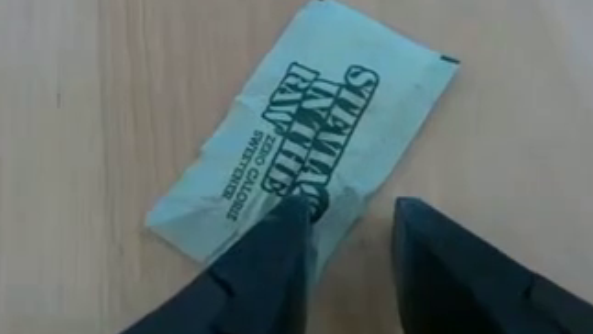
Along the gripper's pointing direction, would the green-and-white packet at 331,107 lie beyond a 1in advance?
No.
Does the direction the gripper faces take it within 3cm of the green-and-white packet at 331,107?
Yes.
